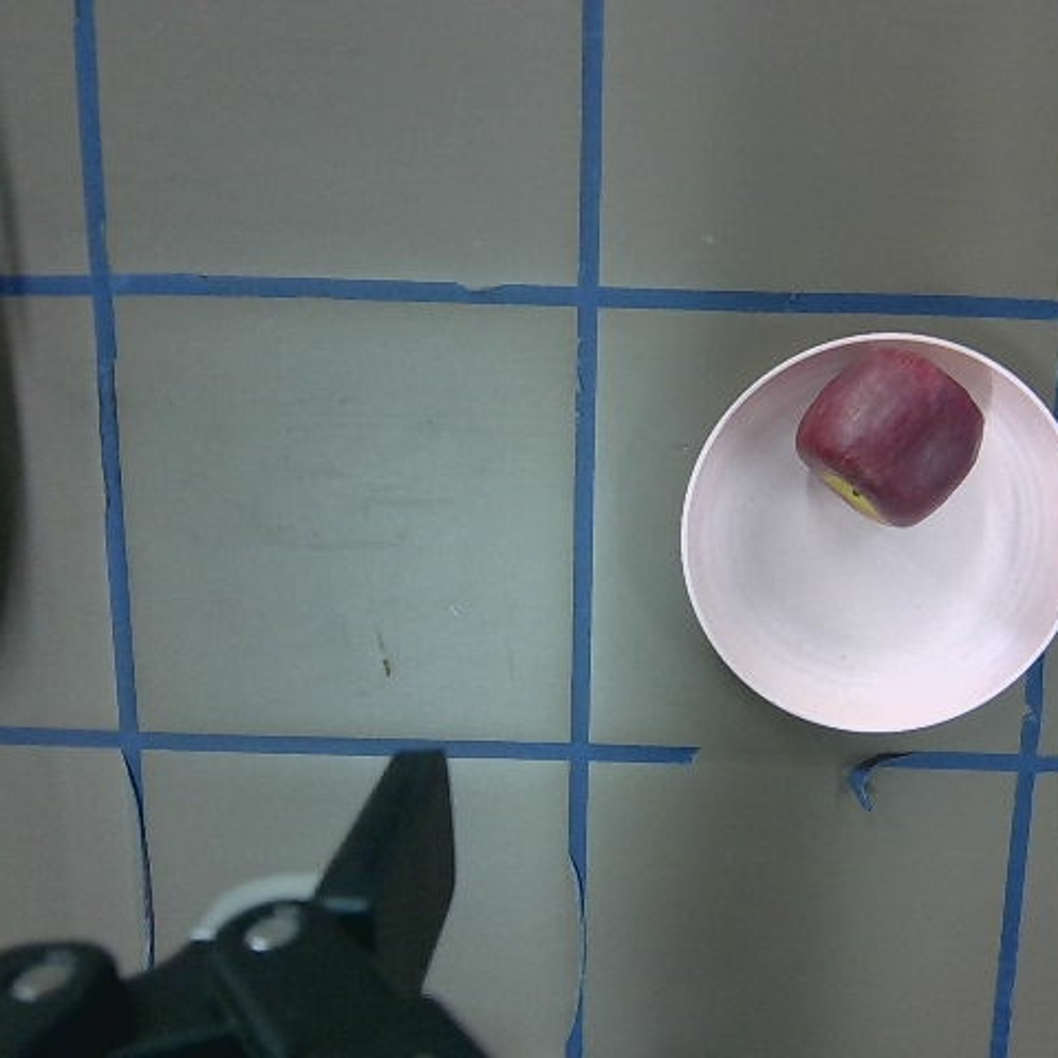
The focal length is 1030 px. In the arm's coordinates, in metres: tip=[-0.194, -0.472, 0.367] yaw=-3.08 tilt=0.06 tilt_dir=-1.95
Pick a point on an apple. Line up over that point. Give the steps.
Apple: pixel (893, 430)
Spot straight below the gripper: (707, 496)
Gap right in the image: about 0.079 m
Gap up in the image: about 0.033 m
Image right, in the arm's axes = (cos(yaw), sin(yaw)) = (cos(-3.08), sin(-3.08)) = (-0.998, -0.062)
Image up, in the arm's axes = (-sin(yaw), cos(yaw)) = (0.062, -0.998)
Move = gap right * image right + gap up * image up = 0.079 * (-0.998, -0.062) + 0.033 * (0.062, -0.998) = (-0.077, -0.038) m
Goal = tip + move = (-0.194, -0.472) + (-0.077, -0.038) = (-0.271, -0.510) m
Distance to move = sqrt((-0.077)^2 + (-0.038)^2) = 0.086 m
Already lined up (within 0.02 m)? 0.086 >= 0.02, so no
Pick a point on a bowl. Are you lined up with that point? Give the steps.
Bowl: pixel (869, 627)
Spot straight below the gripper: (707, 496)
Gap right in the image: about 0.082 m
Gap up in the image: about -0.071 m
Image right, in the arm's axes = (cos(yaw), sin(yaw)) = (cos(-3.08), sin(-3.08)) = (-0.998, -0.062)
Image up, in the arm's axes = (-sin(yaw), cos(yaw)) = (0.062, -0.998)
Move = gap right * image right + gap up * image up = 0.082 * (-0.998, -0.062) + (-0.071) * (0.062, -0.998) = (-0.086, 0.066) m
Goal = tip + move = (-0.194, -0.472) + (-0.086, 0.066) = (-0.280, -0.406) m
Distance to move = sqrt((-0.086)^2 + 0.066^2) = 0.108 m
Lined up (within 0.02 m)? 0.108 >= 0.02, so no
